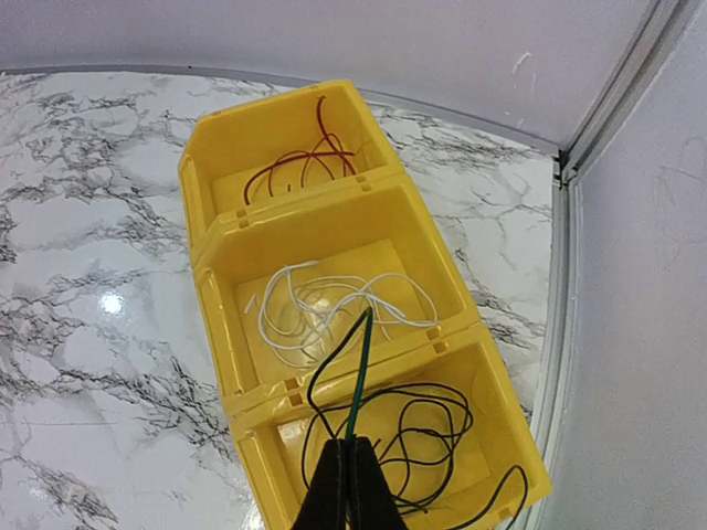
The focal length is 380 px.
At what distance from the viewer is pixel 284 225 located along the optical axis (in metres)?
0.263

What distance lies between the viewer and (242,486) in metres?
0.248

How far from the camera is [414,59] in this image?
0.383 meters

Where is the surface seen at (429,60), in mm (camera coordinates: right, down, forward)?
(94, -225, 378)

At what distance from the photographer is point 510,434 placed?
0.199m

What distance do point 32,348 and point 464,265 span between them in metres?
0.431

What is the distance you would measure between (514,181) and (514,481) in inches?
11.49

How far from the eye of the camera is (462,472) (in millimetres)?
250

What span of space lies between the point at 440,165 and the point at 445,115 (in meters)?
0.081

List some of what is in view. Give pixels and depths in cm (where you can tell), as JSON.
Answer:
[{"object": "thin black cable", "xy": [313, 385]}, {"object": "yellow bin", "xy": [310, 199], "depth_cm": 26.0}]

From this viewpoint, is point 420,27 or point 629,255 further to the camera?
point 420,27

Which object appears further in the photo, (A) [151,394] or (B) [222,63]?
(B) [222,63]

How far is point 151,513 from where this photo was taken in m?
0.233

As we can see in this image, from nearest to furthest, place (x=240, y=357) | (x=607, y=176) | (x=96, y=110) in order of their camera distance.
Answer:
(x=240, y=357)
(x=607, y=176)
(x=96, y=110)

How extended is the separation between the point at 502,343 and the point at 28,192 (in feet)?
1.876

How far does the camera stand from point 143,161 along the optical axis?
1.253ft

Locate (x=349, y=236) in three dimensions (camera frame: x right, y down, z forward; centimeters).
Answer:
(0.4, -2.0, 30.9)

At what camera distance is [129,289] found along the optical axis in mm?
316
